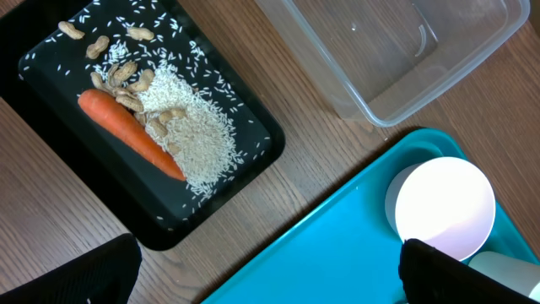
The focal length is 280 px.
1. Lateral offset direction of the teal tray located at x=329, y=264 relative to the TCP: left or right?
right
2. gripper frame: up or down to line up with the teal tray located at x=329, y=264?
down
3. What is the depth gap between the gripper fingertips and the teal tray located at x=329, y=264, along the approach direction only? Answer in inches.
roughly 6.7 in
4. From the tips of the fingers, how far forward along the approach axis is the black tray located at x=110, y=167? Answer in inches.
roughly 7.7 in
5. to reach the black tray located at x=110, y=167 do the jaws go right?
no
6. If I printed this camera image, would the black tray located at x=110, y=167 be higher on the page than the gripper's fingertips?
yes
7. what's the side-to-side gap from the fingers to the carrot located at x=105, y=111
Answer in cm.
left: 16.9 cm
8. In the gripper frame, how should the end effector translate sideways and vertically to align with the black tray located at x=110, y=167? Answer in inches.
left: 7.1 in / down: 3.1 in
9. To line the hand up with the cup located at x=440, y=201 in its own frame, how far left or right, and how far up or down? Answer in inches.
right: 8.1 in / down: 5.0 in
